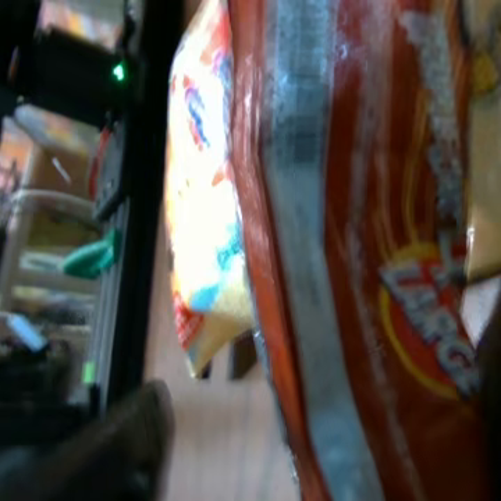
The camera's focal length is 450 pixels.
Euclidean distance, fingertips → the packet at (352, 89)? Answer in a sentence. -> Measured at the fingertips, my distance to the packet at (352, 89) is 6.5 cm.
